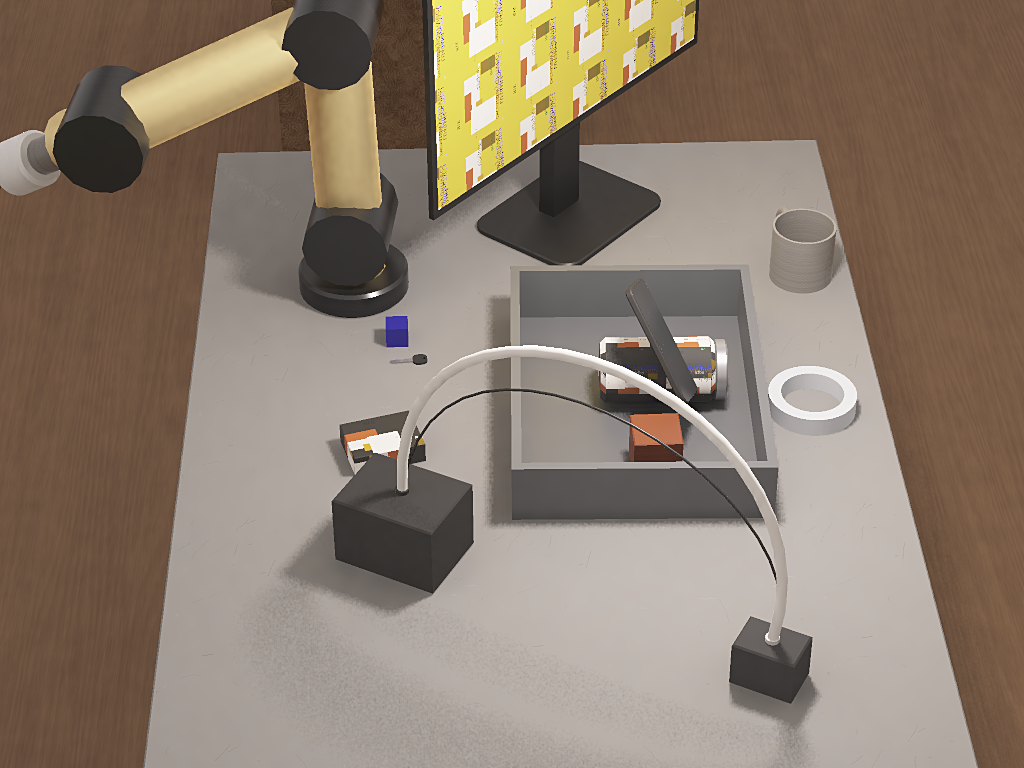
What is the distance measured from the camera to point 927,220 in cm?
434.5

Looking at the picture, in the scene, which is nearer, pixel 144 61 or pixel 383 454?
pixel 383 454

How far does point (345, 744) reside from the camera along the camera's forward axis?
2.407 metres

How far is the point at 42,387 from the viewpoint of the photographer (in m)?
3.959

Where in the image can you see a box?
(378, 439)

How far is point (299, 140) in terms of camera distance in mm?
4298

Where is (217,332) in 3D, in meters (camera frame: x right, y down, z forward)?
(-0.373, -0.065, 2.972)

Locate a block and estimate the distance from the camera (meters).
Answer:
(397, 331), 2.930 meters

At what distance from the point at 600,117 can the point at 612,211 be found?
150.2 centimetres

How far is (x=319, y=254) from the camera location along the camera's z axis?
9.674 ft

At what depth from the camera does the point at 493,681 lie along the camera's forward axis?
8.129 feet

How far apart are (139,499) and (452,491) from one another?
4.131 feet

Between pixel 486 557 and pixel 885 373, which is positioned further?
pixel 885 373

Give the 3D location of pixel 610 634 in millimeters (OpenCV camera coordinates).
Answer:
(106, 270, 2533)

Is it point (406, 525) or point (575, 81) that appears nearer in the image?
point (406, 525)

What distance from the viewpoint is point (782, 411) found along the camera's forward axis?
2.801 m

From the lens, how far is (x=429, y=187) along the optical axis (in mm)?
2889

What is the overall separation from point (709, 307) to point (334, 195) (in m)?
0.495

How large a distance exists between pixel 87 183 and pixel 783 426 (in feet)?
2.883
